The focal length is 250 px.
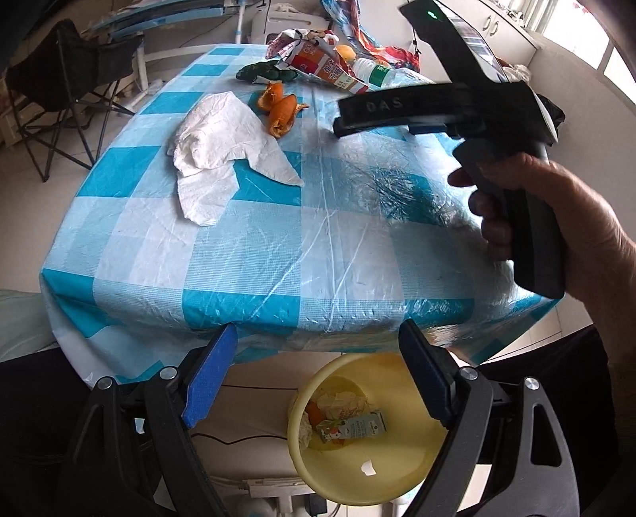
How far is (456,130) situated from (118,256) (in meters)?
0.205

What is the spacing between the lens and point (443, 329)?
0.140m

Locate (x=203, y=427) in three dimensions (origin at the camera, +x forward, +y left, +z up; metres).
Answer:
(0.371, 0.229, -0.345)

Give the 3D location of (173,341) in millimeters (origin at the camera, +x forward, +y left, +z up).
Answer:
(126, 88, -51)

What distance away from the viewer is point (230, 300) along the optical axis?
4.04 inches

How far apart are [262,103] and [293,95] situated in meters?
0.029

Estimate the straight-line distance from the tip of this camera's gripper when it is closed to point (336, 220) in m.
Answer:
0.058

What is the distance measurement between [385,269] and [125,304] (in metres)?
0.137

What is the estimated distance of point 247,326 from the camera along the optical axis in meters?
0.107

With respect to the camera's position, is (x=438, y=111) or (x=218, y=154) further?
(x=218, y=154)

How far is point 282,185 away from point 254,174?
0.066ft

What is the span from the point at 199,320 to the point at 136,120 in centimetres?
20.6

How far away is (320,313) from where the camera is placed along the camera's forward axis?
0.110m

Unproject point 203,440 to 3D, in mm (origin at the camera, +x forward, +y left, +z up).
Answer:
(356, 229, -370)

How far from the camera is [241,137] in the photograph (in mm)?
151

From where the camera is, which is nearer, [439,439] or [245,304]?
[245,304]

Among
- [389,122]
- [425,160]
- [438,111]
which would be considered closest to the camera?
[438,111]

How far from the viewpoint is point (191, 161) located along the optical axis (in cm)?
13.0

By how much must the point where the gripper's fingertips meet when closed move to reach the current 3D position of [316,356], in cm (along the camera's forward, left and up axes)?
(37.6, -0.1, -18.1)

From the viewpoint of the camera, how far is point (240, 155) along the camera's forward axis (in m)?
0.144

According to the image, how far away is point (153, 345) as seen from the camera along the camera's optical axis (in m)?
0.139

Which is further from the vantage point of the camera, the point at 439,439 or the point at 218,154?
the point at 439,439

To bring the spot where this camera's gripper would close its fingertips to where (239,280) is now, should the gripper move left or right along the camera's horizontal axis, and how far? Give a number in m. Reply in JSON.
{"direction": "left", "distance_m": 0.035}

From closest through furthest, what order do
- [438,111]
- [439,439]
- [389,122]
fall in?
[438,111]
[389,122]
[439,439]

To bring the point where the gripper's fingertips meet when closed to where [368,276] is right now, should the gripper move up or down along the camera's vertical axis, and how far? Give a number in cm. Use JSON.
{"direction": "up", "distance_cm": 2.5}

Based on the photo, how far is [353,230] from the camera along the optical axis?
0.139 meters

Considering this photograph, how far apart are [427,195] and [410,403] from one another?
328 millimetres
